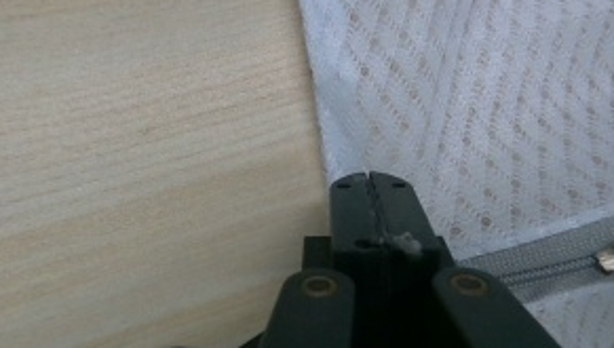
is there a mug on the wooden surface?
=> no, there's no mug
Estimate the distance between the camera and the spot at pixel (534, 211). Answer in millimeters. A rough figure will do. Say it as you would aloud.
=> One hundred three millimetres.
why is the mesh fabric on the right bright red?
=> it isn't red, the mesh fabric is white.
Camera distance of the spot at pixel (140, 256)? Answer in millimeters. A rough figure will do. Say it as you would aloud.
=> One hundred nine millimetres.
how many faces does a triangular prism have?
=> a triangular prism has five faces.
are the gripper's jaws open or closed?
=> closed, or nearly so
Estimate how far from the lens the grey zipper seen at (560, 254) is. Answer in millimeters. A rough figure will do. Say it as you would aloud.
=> One hundred one millimetres.
